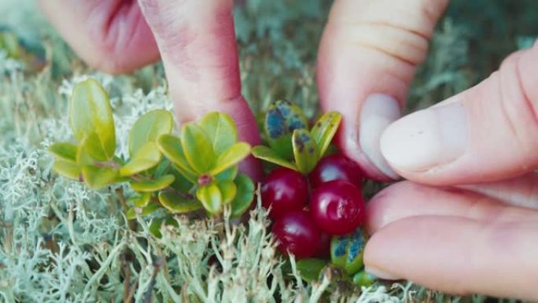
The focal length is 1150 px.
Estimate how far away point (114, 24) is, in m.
0.28
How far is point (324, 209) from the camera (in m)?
0.21
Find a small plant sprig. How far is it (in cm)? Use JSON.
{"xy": [156, 157], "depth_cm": 20.5}
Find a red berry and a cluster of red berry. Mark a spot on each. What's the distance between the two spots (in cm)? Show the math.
Red berry: at (336, 171), depth ≈ 22.5 cm
Cluster of red berry: at (314, 205), depth ≈ 21.6 cm
Difference in the image plane ≈ 0.8 cm
Depth difference = 22.5 - 21.6 = 0.9 cm
Distance = sqrt(difference in the image plane^2 + depth difference^2) = sqrt(0.8^2 + 0.9^2) = 1.2 cm
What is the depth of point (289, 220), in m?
0.21
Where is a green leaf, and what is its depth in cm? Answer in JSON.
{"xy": [93, 116], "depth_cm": 21.3}
